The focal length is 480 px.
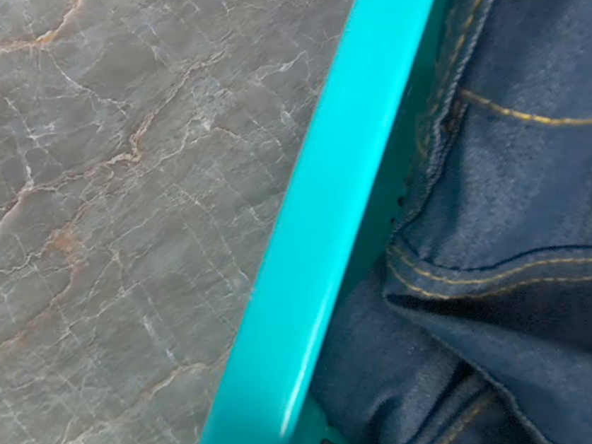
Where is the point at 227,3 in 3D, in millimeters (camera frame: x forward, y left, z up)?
(220, 33, 95)

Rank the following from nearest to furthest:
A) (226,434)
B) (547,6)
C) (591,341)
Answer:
(226,434) < (547,6) < (591,341)

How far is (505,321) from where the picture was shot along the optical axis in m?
0.153

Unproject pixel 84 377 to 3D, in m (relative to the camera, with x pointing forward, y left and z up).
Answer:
(0.185, 0.088, -0.061)

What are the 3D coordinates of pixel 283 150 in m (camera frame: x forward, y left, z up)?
(0.215, 0.007, 0.030)

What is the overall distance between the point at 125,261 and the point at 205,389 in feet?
0.198

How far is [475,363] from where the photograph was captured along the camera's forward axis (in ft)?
0.474

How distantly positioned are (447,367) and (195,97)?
141mm

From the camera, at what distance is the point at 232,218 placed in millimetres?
207

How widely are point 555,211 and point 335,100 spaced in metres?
0.078

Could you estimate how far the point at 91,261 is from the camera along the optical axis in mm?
192

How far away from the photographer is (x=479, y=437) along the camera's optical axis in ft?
0.538

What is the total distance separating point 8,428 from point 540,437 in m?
0.185

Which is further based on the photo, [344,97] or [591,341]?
[591,341]

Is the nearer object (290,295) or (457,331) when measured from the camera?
(290,295)

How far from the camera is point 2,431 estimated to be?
0.175 m

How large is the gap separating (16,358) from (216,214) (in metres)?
0.102

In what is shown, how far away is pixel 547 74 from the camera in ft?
0.422

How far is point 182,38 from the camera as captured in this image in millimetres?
214

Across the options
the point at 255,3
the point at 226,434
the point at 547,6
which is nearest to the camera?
the point at 226,434

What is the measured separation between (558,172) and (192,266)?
129 mm

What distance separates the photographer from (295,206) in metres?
0.102

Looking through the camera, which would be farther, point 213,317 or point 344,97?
point 213,317
